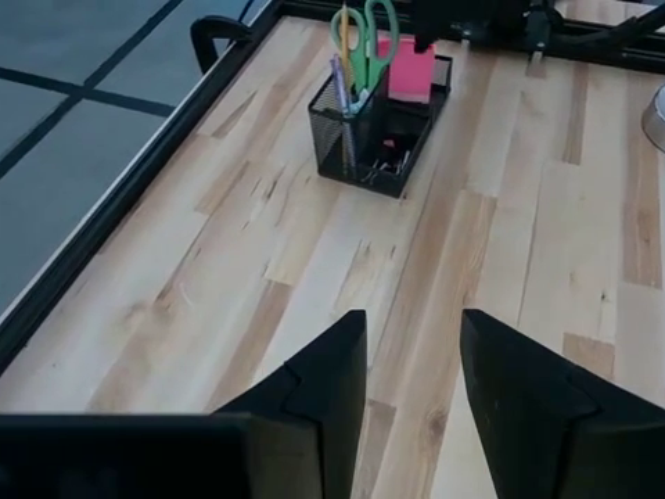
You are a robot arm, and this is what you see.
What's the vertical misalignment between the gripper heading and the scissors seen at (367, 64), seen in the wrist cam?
up: 8.2 cm

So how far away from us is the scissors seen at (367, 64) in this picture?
approx. 48.4 cm

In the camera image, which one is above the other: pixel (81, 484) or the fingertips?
the fingertips

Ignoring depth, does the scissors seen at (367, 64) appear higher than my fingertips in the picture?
yes

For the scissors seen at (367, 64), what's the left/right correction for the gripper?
left: 2.0 cm

